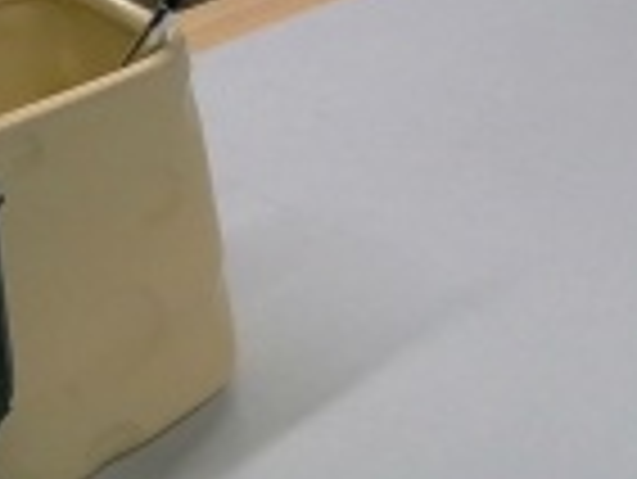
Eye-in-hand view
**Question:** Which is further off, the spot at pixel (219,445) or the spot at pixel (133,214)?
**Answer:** spot at pixel (219,445)

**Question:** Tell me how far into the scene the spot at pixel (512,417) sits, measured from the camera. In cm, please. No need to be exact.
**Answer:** 27

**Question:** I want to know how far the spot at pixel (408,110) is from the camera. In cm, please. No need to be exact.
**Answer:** 41

